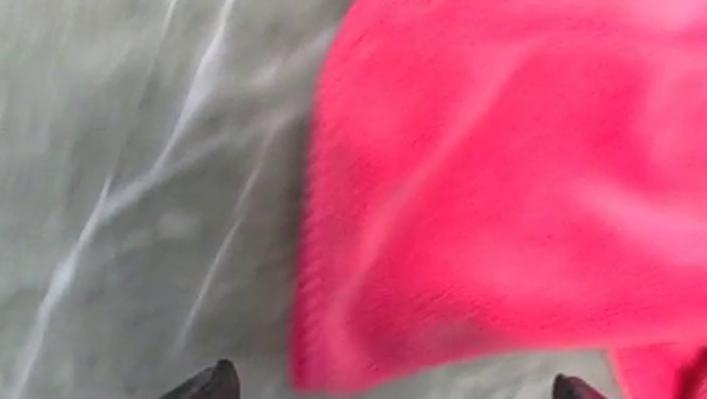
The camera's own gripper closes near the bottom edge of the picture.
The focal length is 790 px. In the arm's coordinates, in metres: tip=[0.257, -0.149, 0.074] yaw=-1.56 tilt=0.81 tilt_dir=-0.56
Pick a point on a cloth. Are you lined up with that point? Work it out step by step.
Cloth: at (669, 135)
Going straight down, the gripper lands at: (304, 330)
Gap right in the picture: about 0.101 m
Gap up in the picture: about 0.047 m
Picture right, in the arm's axes = (cos(yaw), sin(yaw)) = (cos(-1.56), sin(-1.56)) = (0.011, -1.000)
Picture up, in the arm's axes = (-sin(yaw), cos(yaw)) = (1.000, 0.011)
Move = gap right * picture right + gap up * picture up = 0.101 * (0.011, -1.000) + 0.047 * (1.000, 0.011) = (0.048, -0.100) m
Goal = tip + move = (0.257, -0.149) + (0.048, -0.100) = (0.305, -0.249) m
Length of the move = sqrt(0.048^2 + (-0.100)^2) = 0.111 m
Lined up (within 0.02 m)? 0.111 >= 0.02, so no
